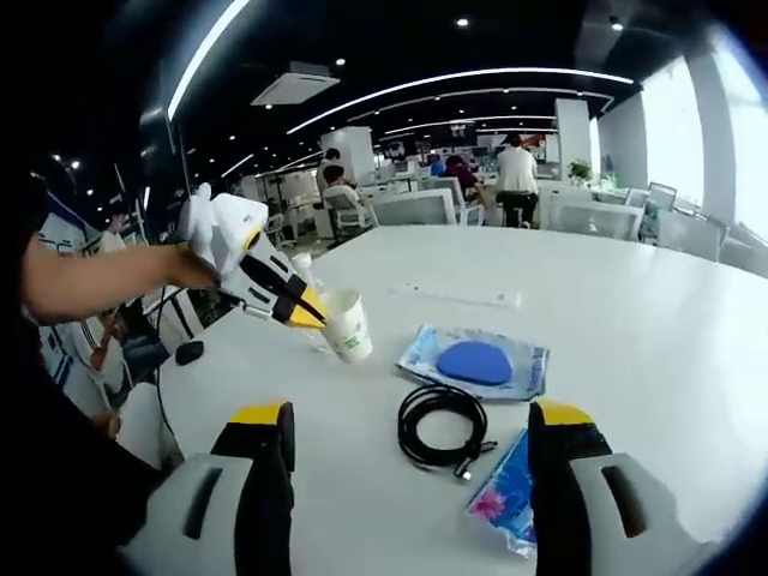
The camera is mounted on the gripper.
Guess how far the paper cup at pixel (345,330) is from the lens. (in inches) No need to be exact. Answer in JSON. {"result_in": 12}
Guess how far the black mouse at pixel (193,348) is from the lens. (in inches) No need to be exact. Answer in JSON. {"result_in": 18}
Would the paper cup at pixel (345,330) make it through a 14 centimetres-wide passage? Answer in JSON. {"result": true}
